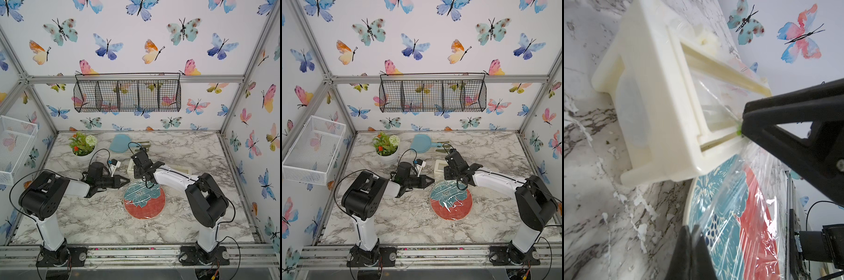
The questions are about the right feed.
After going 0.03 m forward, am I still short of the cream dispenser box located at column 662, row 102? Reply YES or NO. NO
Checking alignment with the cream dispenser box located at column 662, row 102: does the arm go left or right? To reach the cream dispenser box located at column 662, row 102, the hand has to go left.
